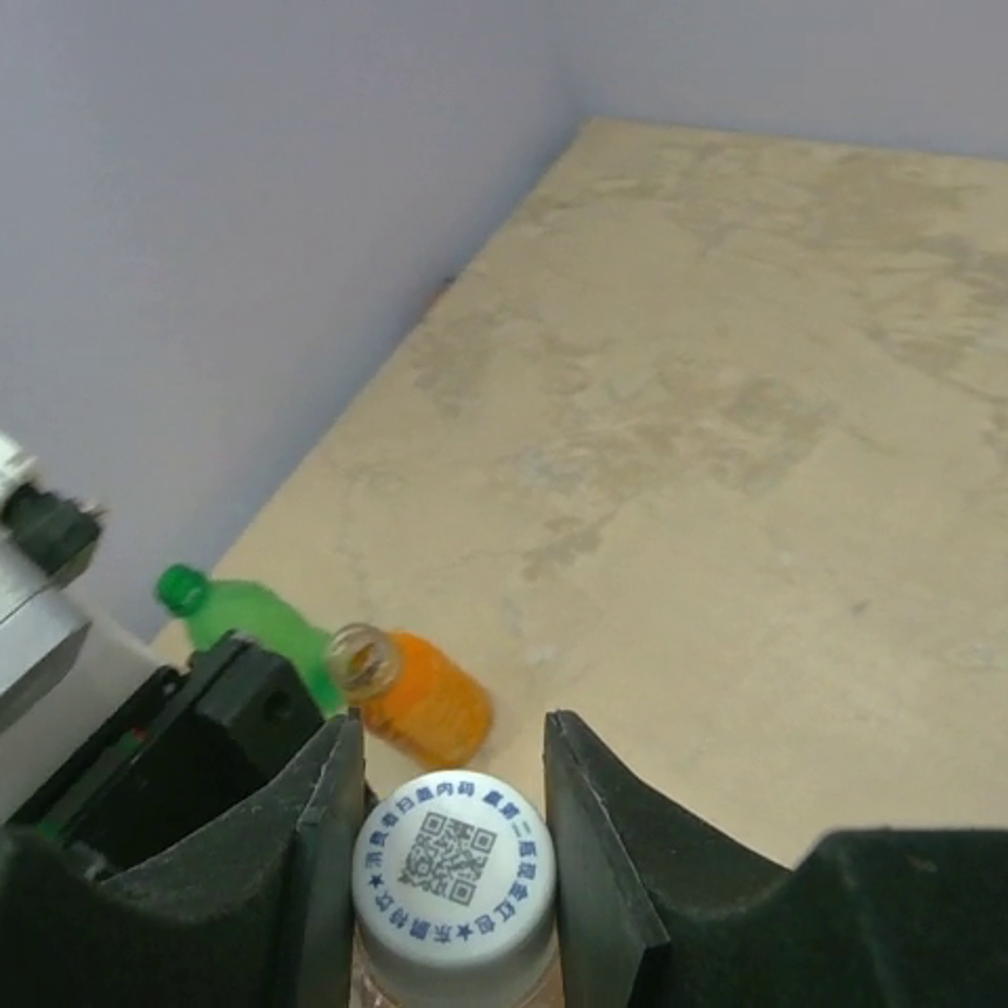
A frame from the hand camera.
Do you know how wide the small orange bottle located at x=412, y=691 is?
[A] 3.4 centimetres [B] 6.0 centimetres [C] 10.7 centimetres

B

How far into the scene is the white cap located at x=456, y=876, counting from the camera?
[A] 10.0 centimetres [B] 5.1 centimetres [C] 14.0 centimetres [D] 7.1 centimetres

A

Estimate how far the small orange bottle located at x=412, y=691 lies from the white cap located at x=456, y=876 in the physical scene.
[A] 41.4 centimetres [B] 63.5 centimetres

A

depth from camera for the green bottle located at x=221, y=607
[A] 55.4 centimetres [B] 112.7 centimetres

A

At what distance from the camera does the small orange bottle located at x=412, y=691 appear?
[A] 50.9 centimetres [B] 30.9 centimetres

A

